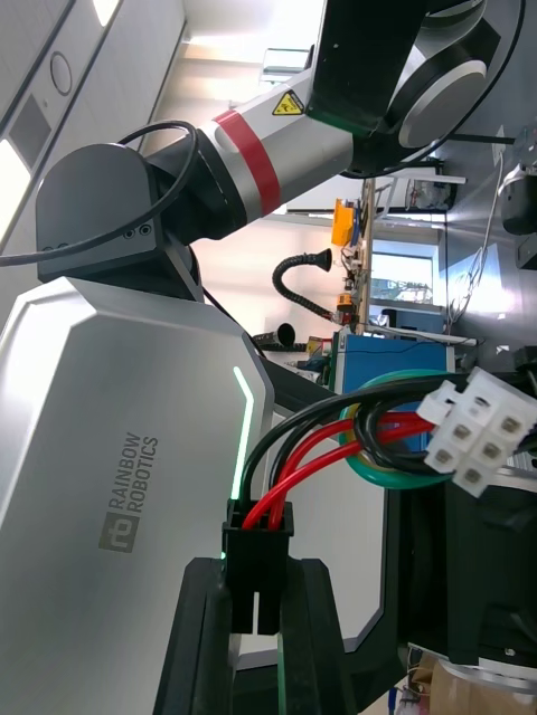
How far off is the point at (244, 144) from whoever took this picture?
approx. 34.6 cm
